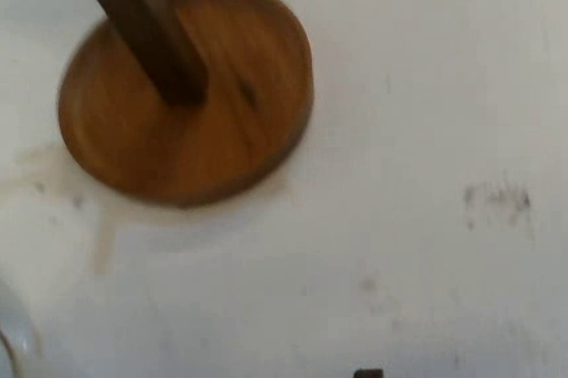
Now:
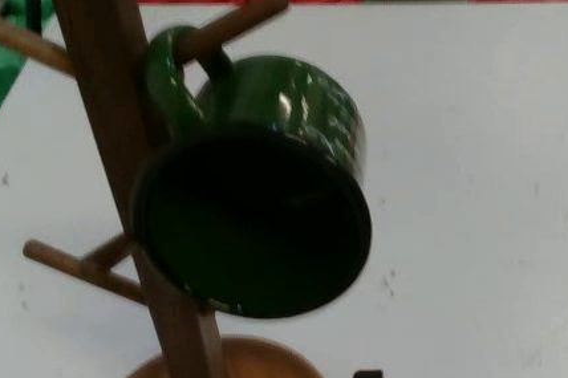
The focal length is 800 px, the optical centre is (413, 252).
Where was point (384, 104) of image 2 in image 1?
out of view
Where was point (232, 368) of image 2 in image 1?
[187, 16]
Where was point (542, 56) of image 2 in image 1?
out of view
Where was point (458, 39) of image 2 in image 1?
out of view
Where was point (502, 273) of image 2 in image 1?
out of view
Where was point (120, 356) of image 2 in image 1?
[71, 33]
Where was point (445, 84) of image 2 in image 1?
out of view
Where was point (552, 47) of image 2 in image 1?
out of view
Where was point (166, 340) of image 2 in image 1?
out of view
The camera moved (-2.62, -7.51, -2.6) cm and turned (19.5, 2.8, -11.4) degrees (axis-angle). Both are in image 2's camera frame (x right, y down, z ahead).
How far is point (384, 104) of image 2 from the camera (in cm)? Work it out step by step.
Same point in image 1: out of view, so can't triangulate
Estimated depth ≈ 77.3 cm
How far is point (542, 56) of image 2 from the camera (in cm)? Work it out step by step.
Same point in image 1: out of view, so can't triangulate
Estimated depth ≈ 83.2 cm
